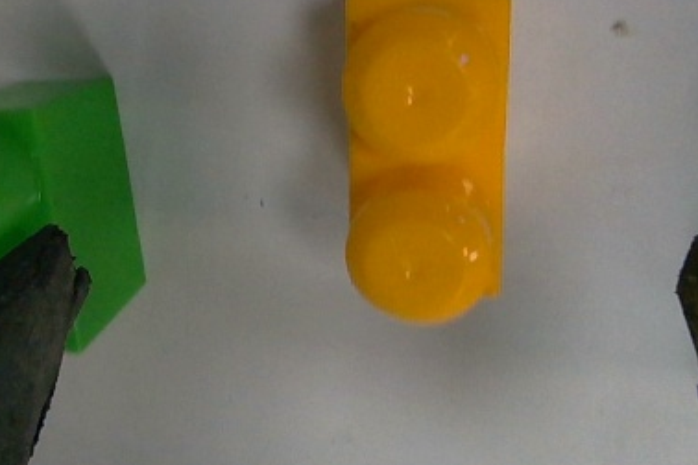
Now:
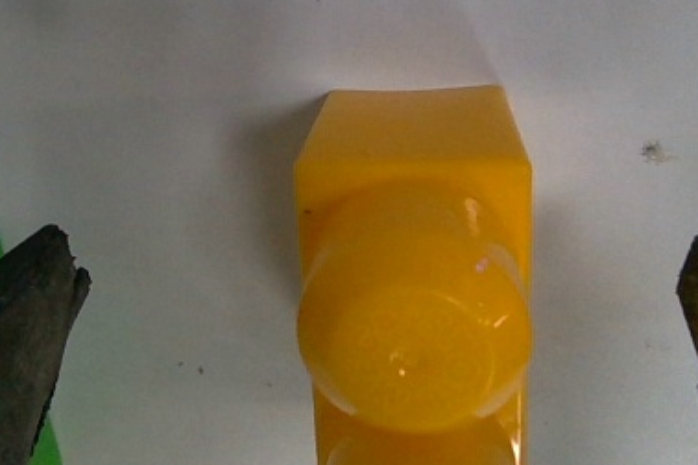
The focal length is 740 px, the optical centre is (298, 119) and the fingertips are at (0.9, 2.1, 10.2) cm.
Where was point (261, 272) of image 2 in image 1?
[315, 121]
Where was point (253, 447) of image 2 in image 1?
[300, 271]
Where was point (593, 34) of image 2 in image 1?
out of view
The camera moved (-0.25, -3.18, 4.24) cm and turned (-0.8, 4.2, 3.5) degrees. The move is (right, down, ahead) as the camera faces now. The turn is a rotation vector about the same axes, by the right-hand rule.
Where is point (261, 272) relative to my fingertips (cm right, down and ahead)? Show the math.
Match in image 1: (315, 121)
Lens distortion: small
Without the rotation = (315, 121) rotated by (0.8, -4.2, -3.5) degrees = (261, 111)
Disparity in y = 111 - 272 = -161 px
Pixels from centre = 111 - 119 = -8 px
Depth = (focal length · move down - pixels from centre · move ahead) / disparity = (740 · (-3.18) - (-8) · 4.24) / (-161) = (-2353.2 - (-33.92)) / (-161) = -2319.28 / (-161) = 14.4 cm
Right of the camera = (x - centre x) · depth / focal length = (261 - 298) · 14.4 / 740 = -0.7 cm
Down from the camera = (y - centre y) · depth / focal length = (272 - 119) · 14.4 / 740 = 3.0 cm
From the fingertips = (right, down, depth) - fingertips = (-0.7, 3.0, 14.4) - (0.9, 2.1, 10.2) = (-1.6, 0.9, 4.2) cm
If I closed now, would that point be between the fingertips? no
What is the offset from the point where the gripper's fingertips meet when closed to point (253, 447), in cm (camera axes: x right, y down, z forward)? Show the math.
Match in image 1: (300, 271)
Lens distortion: small
Without the rotation = (300, 271) rotated by (0.8, -4.2, -3.5) degrees = (255, 262)
Disparity in y = 262 - 447 = -185 px
Pixels from centre = 262 - 119 = 143 px
Depth = (focal length · move down - pixels from centre · move ahead) / disparity = (740 · (-3.18) - 143 · 4.24) / (-185) = (-2353.2 - 606.32) / (-185) = -2959.52 / (-185) = 16.0 cm
Right of the camera = (x - centre x) · depth / focal length = (253 - 298) · 16.0 / 740 = -1.0 cm
Down from the camera = (y - centre y) · depth / focal length = (447 - 119) · 16.0 / 740 = 7.1 cm
From the fingertips = (right, down, depth) - fingertips = (-1.0, 7.1, 16.0) - (0.9, 2.1, 10.2) = (-1.9, 5.0, 5.8) cm
If I closed now, would that point be between the fingertips? no
